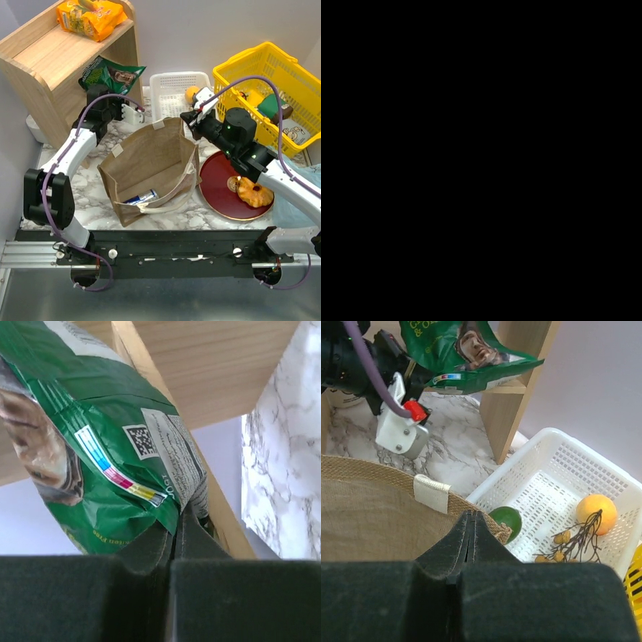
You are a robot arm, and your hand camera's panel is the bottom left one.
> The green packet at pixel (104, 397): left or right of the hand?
My answer: left.
